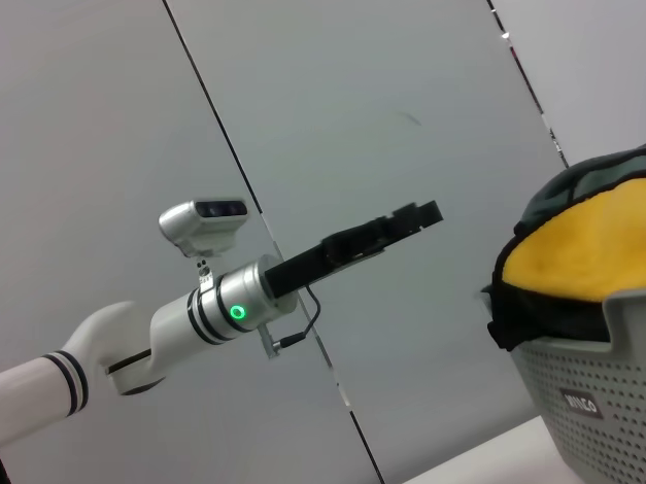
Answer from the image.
Camera-to-towel at pixel x=580, y=242 range in millimeters? Answer in a sentence. The towel at pixel x=580, y=242 appears at a camera distance of 483mm.
what's the real distance the towel at pixel x=580, y=242 to the grey panelled wall at pixel x=333, y=117
In millimeters, please. Answer in a sentence. The 3D distance between the towel at pixel x=580, y=242 and the grey panelled wall at pixel x=333, y=117 comes to 415mm.
Where along the depth axis is pixel x=161, y=418, counting from the camera in millimeters? Tell me briefly. Pixel x=161, y=418 lies at roughly 745mm from the camera.
Estimate how far pixel x=72, y=14 lies from pixel x=582, y=226 in the physical scene. In millimeters, please. Answer in a sentence. The segment joining pixel x=582, y=226 and pixel x=72, y=14 has a length of 647mm.
how far away is pixel x=52, y=441 from the camera in this shot
In millimeters, please. Tell me briefly. Measured from the camera, pixel x=52, y=441 is 727mm away.
Estimate the real-world distance between pixel x=454, y=57 and pixel x=161, y=418. In millimeters, please. Tell me briefly. Straight-line distance, pixel x=454, y=57 to pixel x=161, y=418: 599mm.
